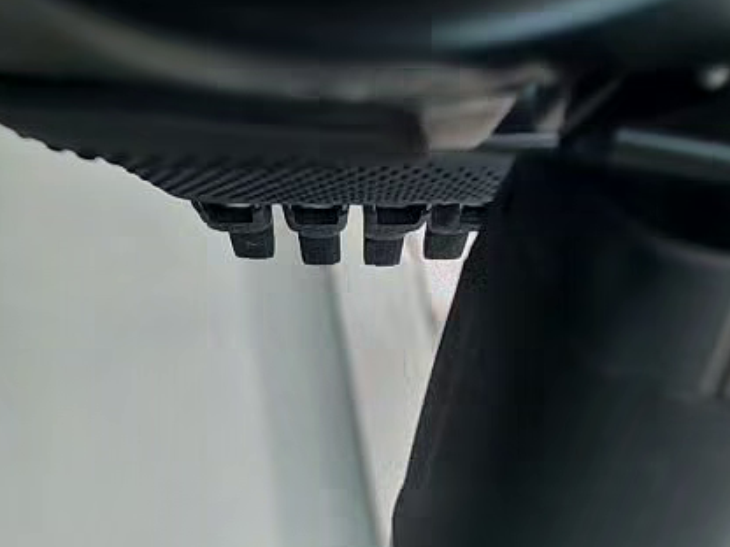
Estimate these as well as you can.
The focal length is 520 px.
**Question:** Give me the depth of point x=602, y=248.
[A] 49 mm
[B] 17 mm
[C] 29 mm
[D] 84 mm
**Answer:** A

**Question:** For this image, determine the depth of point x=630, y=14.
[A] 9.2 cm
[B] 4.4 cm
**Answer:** B

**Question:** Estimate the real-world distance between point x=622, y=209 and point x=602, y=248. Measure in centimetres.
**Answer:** 0.4 cm

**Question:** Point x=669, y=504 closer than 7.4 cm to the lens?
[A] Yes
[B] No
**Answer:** A

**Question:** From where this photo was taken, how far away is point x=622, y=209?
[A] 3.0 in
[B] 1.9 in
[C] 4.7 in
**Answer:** B

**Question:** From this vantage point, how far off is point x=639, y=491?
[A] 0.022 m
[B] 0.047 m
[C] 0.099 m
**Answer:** B

